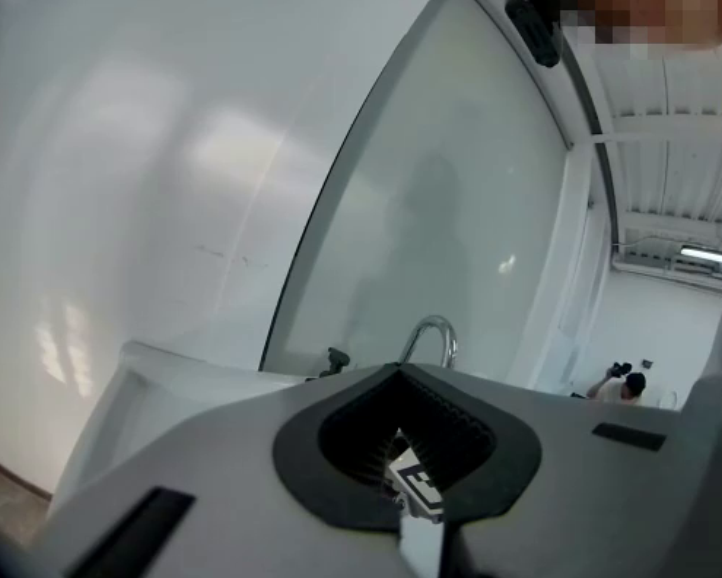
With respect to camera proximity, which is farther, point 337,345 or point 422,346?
point 422,346

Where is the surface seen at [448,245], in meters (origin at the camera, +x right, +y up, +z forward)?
(0.314, 0.153, 0.738)

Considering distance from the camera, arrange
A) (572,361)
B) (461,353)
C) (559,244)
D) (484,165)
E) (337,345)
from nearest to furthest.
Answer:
(337,345), (484,165), (461,353), (559,244), (572,361)

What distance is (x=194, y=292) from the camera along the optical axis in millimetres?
327

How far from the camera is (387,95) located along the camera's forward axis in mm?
495

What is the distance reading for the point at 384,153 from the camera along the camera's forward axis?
0.547 m

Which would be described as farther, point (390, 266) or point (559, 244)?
point (559, 244)

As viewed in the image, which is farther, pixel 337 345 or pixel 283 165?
pixel 337 345

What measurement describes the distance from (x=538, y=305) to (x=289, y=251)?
65.01 inches

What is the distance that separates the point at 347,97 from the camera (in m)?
0.329

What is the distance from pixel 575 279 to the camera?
1.715 m

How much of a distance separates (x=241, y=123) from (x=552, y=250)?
1.851 metres

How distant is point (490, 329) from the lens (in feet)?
3.395

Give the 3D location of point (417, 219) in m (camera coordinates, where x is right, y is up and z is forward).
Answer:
(0.177, 0.218, 0.651)

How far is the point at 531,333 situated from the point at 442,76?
1.627 metres

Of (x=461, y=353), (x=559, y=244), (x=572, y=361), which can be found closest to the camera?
(x=461, y=353)

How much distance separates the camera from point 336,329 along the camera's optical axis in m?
0.629

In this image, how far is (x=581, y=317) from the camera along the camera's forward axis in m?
1.643

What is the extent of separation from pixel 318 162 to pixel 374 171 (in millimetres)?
249

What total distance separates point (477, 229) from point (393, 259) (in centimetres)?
43.2

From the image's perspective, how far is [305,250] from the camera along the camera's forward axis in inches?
21.13

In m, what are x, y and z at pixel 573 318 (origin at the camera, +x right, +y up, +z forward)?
(2.211, -0.391, 1.692)

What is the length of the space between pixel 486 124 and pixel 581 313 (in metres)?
2.263
